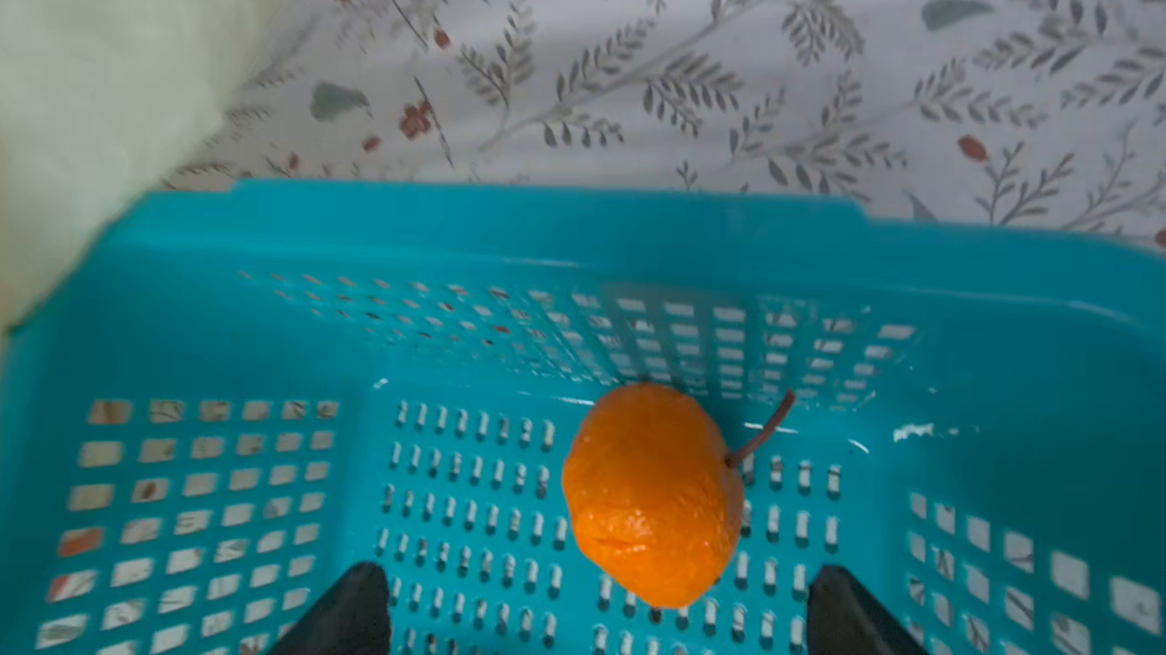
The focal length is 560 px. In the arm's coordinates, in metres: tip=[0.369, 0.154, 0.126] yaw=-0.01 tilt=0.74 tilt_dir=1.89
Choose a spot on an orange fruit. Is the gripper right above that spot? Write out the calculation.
Orange fruit: pixel (649, 493)
Going straight down, the gripper lands at: (652, 535)
Error right in the image ≈ 0.000 m
Error up in the image ≈ 0.010 m
Image right, in the arm's axes = (cos(yaw), sin(yaw)) = (cos(-0.01), sin(-0.01)) = (1.000, -0.010)
Image up, in the arm's axes = (-sin(yaw), cos(yaw)) = (0.010, 1.000)
Move = error right × image right + error up × image up = 0.000 × (1.000, -0.010) + 0.010 × (0.010, 1.000) = (0.000, 0.010) m
Goal = tip + move = (0.369, 0.154) + (0.000, 0.010) = (0.369, 0.164) m
Distance to move = √(0.000² + 0.010²) = 0.010 m
Lined up (within 0.02 m)? 0.010 < 0.02, so yes
